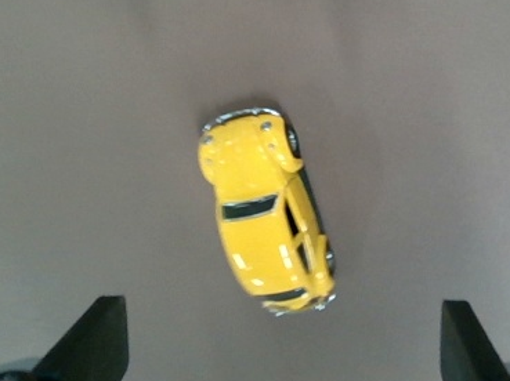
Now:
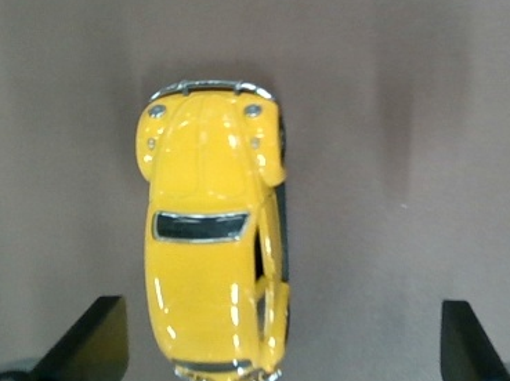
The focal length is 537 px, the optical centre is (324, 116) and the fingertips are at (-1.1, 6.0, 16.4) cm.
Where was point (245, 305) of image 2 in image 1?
[292, 255]
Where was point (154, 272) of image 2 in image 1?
[229, 243]
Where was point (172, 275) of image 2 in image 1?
[240, 243]
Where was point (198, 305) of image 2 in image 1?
[262, 260]
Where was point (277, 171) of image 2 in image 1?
[293, 162]
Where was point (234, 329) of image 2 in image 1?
[288, 271]
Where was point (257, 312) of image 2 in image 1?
[300, 256]
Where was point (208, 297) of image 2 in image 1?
[266, 253]
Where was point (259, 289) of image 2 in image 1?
[297, 241]
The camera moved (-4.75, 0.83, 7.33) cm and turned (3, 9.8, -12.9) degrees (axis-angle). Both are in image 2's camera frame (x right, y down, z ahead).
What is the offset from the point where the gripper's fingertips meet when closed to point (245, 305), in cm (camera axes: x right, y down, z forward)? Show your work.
Match in image 1: (292, 255)
Lens distortion: small
Corrected for the turn = (292, 255) rotated by (-3, -9.8, 12.9) degrees = (162, 268)
Disparity in x = 162 - 245 = -83 px
Pixels from centre = 162 - 324 = -162 px
Depth = (focal length * move right - pixels from centre * move ahead) / disparity = (537 * (-4.75) - (-162) * 7.33) / (-83) = (-2550.75 - (-1187.46)) / (-83) = -1363.29 / (-83) = 16.4 cm
Right of the camera = (x - centre x) * depth / focal length = (245 - 324) * 16.4 / 537 = -2.4 cm
Down from the camera = (y - centre y) * depth / focal length = (305 - 116) * 16.4 / 537 = 5.8 cm
From the fingertips = (right, down, depth) - fingertips = (-2.4, 5.8, 16.4) - (-1.1, 6.0, 16.4) = (-1.3, -0.2, 0.0) cm
Between the fingers? yes
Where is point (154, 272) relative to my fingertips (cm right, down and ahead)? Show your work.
Match in image 1: (229, 243)
Lens distortion: small
Corrected for the turn = (229, 243) rotated by (-3, -9.8, 12.9) degrees = (97, 243)
Disparity in x = 97 - 154 = -57 px
Pixels from centre = 97 - 324 = -227 px
Depth = (focal length * move right - pixels from centre * move ahead) / disparity = (537 * (-4.75) - (-227) * 7.33) / (-57) = (-2550.75 - (-1663.91)) / (-57) = -886.84 / (-57) = 15.6 cm
Right of the camera = (x - centre x) * depth / focal length = (154 - 324) * 15.6 / 537 = -4.9 cm
Down from the camera = (y - centre y) * depth / focal length = (272 - 116) * 15.6 / 537 = 4.5 cm
From the fingertips = (right, down, depth) - fingertips = (-4.9, 4.5, 15.6) - (-1.1, 6.0, 16.4) = (-3.8, -1.5, -0.8) cm
Between the fingers? maybe
